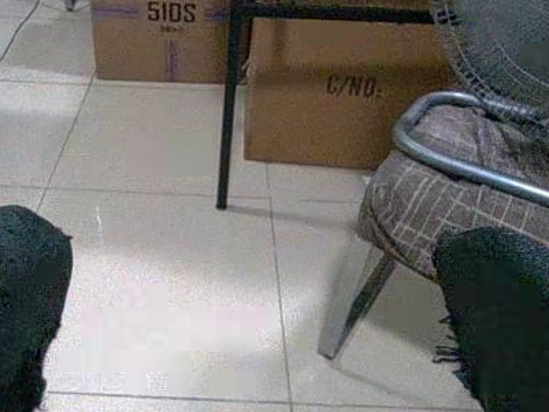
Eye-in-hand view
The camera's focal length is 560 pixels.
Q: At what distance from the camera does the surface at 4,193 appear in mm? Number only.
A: 1222
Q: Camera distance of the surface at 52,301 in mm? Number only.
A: 85
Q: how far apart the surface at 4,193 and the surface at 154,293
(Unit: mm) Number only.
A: 468
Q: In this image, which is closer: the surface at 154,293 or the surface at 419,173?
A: surface at 419,173
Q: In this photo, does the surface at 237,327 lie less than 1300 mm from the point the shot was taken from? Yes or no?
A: yes
